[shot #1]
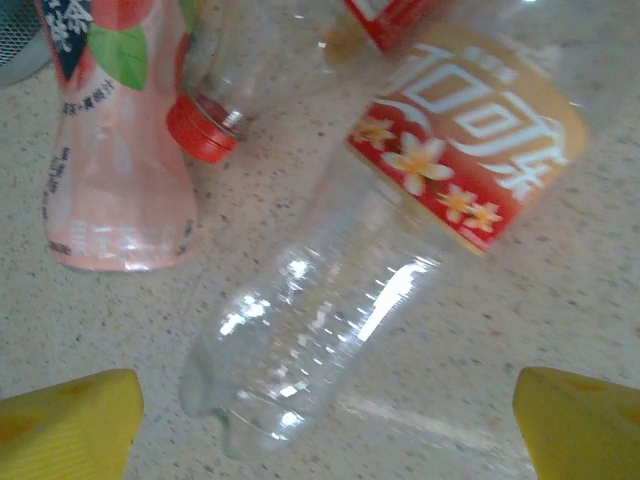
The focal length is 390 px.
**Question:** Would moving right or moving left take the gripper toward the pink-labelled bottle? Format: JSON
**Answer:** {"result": "left"}

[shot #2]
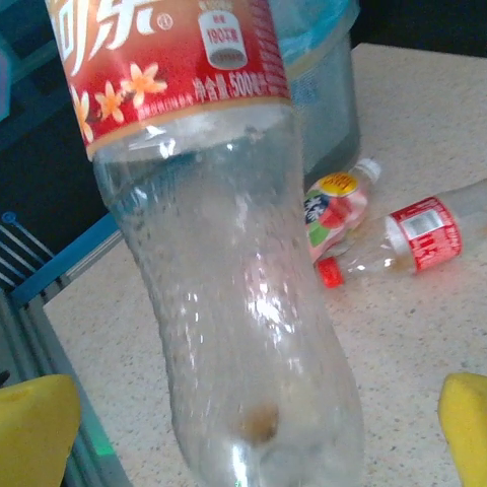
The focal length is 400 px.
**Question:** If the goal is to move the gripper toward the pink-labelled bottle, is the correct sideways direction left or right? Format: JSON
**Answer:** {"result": "right"}

